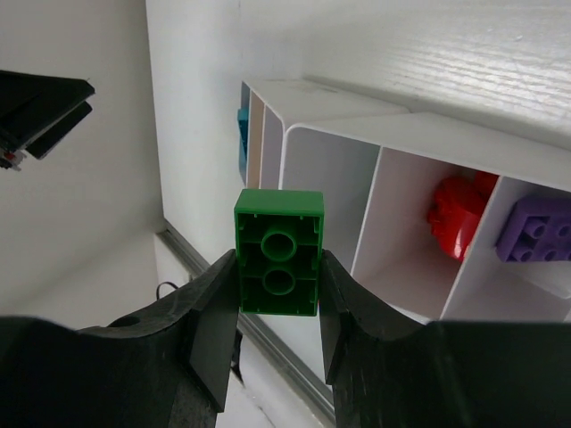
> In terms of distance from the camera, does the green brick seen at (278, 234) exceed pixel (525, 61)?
No.
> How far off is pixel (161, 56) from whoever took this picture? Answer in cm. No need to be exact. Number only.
61
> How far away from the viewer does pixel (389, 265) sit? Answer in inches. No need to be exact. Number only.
9
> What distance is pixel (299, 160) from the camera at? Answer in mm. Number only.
204
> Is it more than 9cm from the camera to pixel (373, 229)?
Yes.
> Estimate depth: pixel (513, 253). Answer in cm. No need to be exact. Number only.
19
